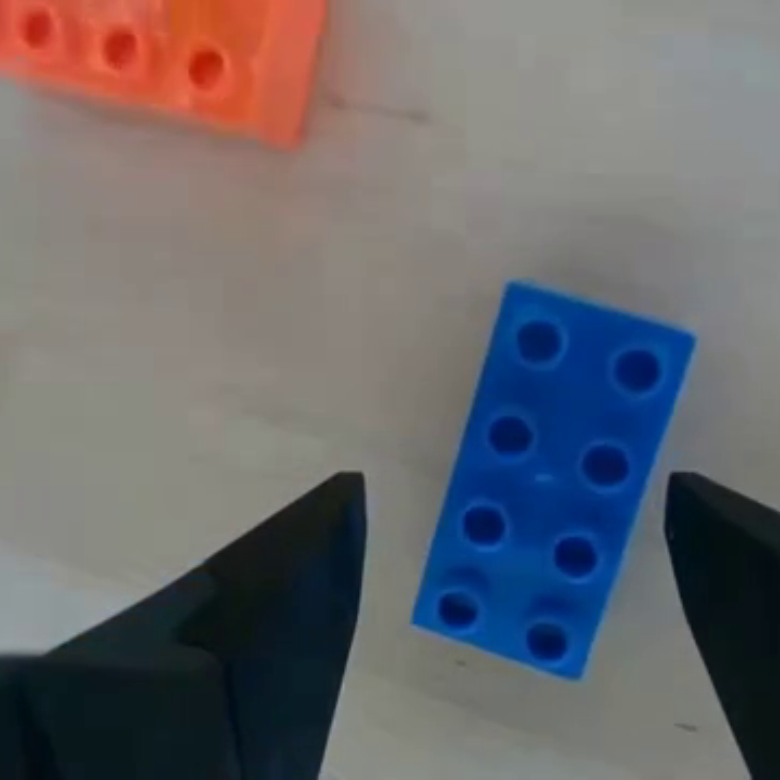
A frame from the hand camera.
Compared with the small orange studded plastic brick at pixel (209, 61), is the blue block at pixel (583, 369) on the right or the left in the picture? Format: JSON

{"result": "right"}

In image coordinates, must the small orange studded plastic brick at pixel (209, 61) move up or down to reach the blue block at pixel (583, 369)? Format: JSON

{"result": "down"}

